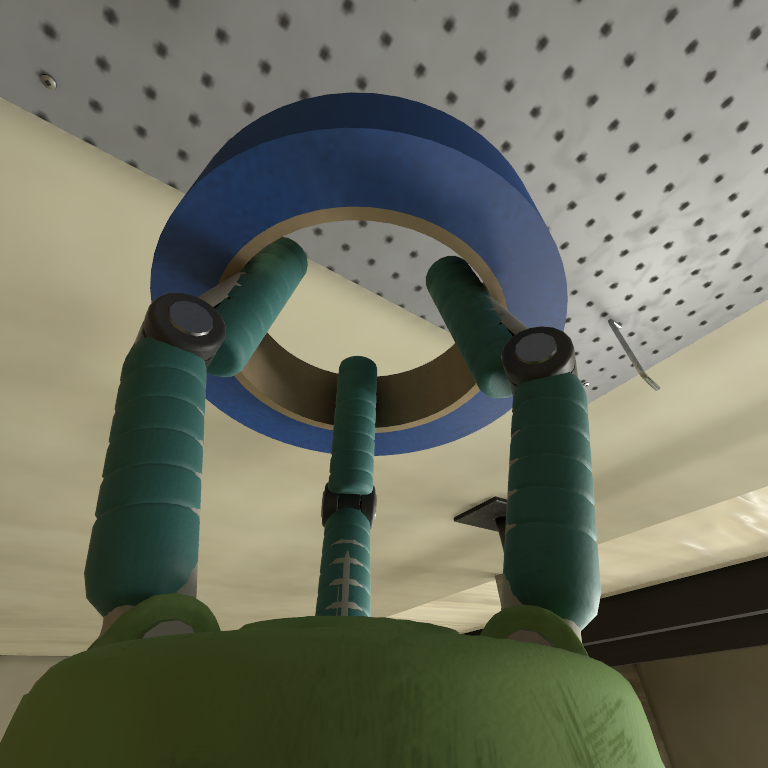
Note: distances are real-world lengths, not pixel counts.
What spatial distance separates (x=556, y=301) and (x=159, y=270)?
99mm

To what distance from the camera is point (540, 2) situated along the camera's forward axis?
0.23 meters

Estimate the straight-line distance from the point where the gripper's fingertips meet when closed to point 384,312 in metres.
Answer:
0.30

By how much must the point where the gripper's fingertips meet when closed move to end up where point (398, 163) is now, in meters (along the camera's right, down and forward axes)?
(0.009, -0.025, -0.045)

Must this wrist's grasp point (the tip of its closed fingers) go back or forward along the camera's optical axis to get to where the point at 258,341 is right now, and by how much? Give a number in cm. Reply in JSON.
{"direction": "back", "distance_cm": 3.5}

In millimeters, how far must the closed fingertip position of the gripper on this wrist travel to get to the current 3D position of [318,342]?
335

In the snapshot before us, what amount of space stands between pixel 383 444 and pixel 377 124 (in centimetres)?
10.4

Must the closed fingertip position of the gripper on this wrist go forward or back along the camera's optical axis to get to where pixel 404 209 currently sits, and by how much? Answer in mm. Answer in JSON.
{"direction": "back", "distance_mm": 38}

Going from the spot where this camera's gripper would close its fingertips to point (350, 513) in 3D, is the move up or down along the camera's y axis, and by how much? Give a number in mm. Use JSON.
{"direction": "down", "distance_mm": 58}

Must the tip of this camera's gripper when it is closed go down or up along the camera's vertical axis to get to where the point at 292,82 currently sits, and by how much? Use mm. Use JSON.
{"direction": "up", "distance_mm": 162}

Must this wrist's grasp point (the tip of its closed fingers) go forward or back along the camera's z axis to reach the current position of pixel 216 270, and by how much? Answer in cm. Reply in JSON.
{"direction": "back", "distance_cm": 2.8}

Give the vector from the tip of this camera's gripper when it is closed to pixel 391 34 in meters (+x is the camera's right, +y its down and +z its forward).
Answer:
(0.010, -0.179, 0.109)

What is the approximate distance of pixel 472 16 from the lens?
23.3 cm

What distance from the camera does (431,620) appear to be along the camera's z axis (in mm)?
1881

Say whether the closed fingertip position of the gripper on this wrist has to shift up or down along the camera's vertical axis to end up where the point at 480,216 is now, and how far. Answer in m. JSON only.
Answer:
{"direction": "up", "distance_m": 0.017}

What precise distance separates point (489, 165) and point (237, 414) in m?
0.11

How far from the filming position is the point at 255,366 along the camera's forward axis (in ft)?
0.44

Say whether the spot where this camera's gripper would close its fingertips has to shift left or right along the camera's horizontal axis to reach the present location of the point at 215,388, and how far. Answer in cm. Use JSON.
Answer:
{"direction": "left", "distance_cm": 4.7}

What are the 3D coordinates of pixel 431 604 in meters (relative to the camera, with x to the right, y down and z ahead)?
(0.184, 0.853, 1.620)

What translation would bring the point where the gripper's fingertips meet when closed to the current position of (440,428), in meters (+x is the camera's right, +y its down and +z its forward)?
(0.026, 0.035, 0.019)
